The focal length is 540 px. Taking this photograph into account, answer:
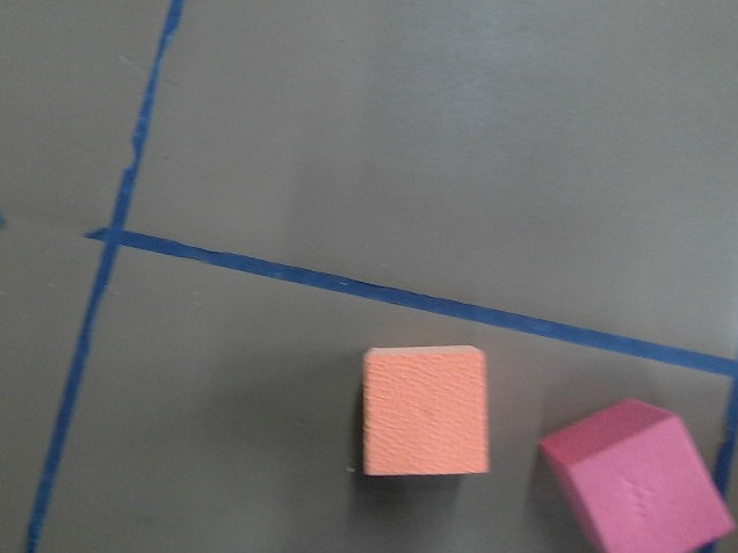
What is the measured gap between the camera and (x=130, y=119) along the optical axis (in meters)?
0.356

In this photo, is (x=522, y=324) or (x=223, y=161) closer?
(x=522, y=324)

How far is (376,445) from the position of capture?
0.271 m

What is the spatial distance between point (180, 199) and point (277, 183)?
65 mm

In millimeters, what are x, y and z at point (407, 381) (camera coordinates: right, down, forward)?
(20, 54, 272)

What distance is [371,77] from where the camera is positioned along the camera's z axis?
346 mm

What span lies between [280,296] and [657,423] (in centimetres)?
22.2

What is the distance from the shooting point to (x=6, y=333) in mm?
353

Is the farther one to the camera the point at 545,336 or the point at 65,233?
the point at 65,233

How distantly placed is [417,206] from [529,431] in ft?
0.505

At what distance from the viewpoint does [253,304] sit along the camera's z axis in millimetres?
342

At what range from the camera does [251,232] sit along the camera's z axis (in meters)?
0.345

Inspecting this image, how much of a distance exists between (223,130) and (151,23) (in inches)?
3.57

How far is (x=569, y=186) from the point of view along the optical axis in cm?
33.2

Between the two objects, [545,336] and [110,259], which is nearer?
[545,336]

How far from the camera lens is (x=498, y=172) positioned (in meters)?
0.336

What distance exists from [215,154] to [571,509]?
1.023ft

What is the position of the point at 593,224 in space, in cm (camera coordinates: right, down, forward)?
(13.8, -3.2, 32.9)

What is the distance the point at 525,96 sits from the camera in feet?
1.107

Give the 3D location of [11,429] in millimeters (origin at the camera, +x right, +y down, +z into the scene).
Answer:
(-232, 100, 349)

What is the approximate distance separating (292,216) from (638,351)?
228mm
